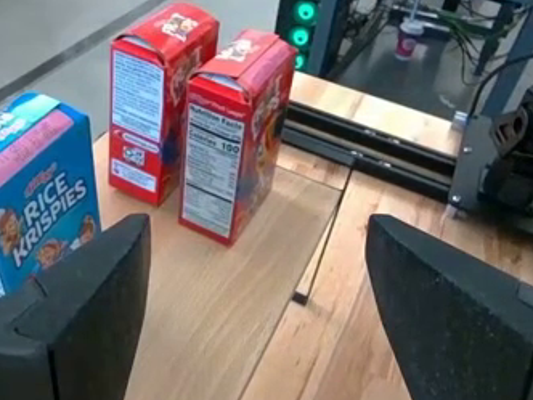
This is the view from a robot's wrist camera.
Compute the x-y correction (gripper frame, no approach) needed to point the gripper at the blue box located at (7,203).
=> left: 10.0 centimeters, then down: 4.1 centimeters
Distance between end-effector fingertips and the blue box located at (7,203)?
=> ~14.8 centimeters
